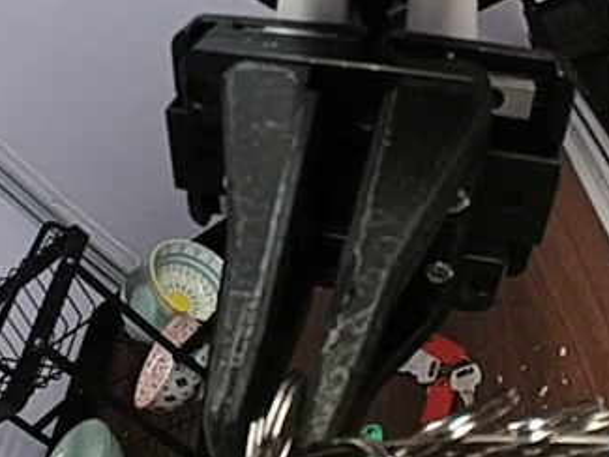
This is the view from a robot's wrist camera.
The range from the camera to the point at column 21, row 72 is 31.4 inches.
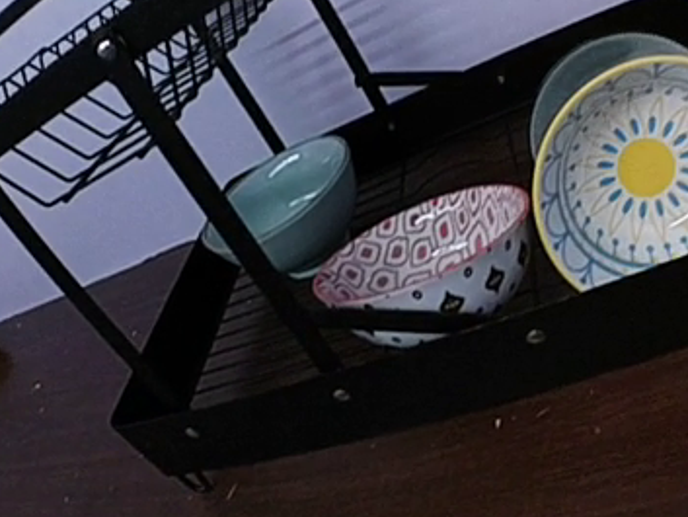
The range from the camera to the point at column 622, row 402 is 11.3 inches.
